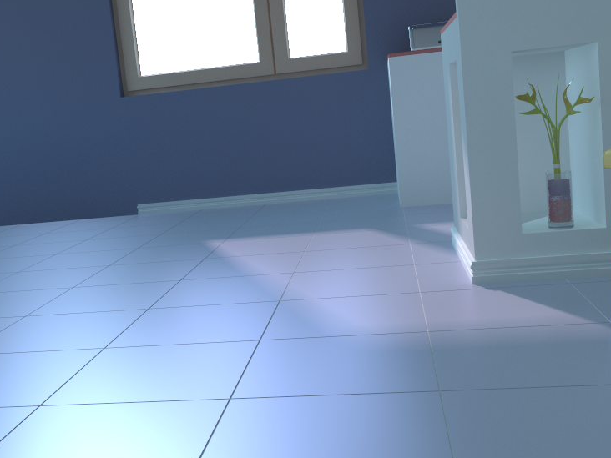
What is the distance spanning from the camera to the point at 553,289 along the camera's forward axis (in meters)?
1.97

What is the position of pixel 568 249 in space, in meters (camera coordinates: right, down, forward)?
(0.71, 0.06, 2.06)

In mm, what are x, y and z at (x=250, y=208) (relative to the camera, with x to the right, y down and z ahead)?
(-312, -114, 4202)

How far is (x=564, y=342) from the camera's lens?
1.56 meters

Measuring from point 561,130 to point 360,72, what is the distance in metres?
1.98

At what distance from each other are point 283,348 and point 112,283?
1.07 metres

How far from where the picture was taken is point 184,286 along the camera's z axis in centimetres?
239

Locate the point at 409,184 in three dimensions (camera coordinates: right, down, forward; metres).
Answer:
(0.51, -0.22, 3.67)

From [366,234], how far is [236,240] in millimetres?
560

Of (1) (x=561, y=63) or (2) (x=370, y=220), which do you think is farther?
(2) (x=370, y=220)

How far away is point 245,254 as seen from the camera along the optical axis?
2.85 m

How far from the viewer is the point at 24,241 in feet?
12.4

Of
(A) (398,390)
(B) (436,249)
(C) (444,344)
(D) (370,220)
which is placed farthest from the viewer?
(D) (370,220)

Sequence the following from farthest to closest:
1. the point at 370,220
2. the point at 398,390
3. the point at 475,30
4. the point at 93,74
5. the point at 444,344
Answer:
1. the point at 93,74
2. the point at 370,220
3. the point at 475,30
4. the point at 444,344
5. the point at 398,390

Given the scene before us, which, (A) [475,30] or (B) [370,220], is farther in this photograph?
(B) [370,220]

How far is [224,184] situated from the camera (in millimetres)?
4372

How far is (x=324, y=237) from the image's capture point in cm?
305

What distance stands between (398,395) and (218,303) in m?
0.89

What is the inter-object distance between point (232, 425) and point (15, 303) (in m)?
1.37

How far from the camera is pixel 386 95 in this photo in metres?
4.19

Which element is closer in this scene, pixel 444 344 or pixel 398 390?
pixel 398 390

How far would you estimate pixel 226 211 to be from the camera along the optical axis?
13.8ft

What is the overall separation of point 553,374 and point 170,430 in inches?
27.7
